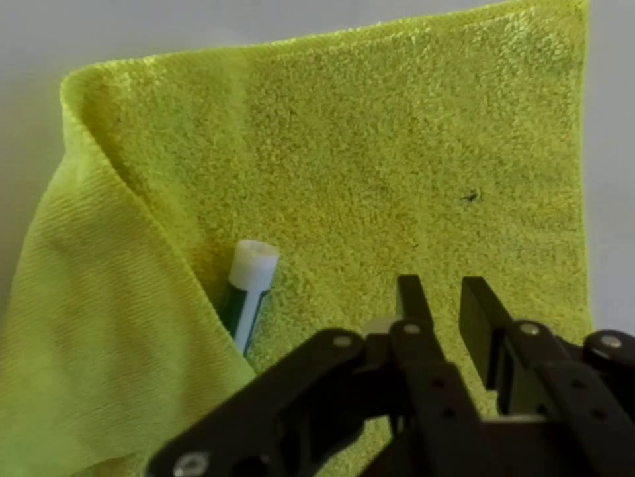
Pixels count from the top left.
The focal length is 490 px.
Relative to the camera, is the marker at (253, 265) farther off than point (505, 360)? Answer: Yes.
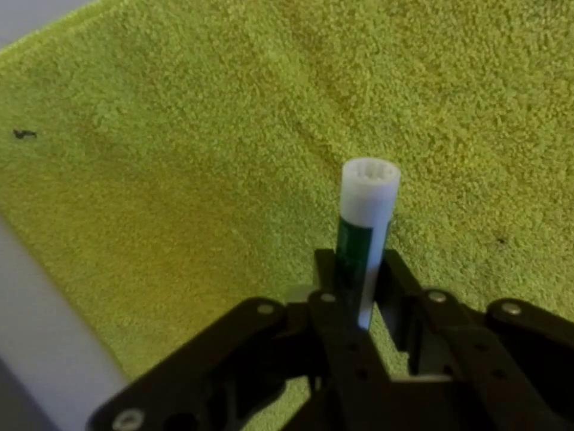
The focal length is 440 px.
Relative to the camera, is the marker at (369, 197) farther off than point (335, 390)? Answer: Yes.
